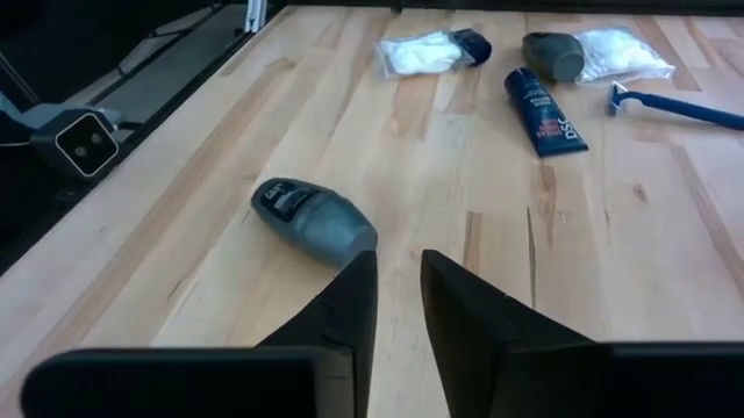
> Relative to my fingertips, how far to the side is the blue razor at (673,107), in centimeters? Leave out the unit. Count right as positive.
+26.8
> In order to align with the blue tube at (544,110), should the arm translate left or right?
right
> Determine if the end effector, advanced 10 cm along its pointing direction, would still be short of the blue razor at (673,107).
Yes
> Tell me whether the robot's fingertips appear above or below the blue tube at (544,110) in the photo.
Below
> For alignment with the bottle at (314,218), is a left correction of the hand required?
Yes
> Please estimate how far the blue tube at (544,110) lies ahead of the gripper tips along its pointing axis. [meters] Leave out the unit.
0.255
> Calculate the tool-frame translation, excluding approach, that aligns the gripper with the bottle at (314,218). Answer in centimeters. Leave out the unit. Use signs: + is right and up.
(-4.6, -3.6)
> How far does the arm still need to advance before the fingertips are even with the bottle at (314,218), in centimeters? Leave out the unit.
12.5
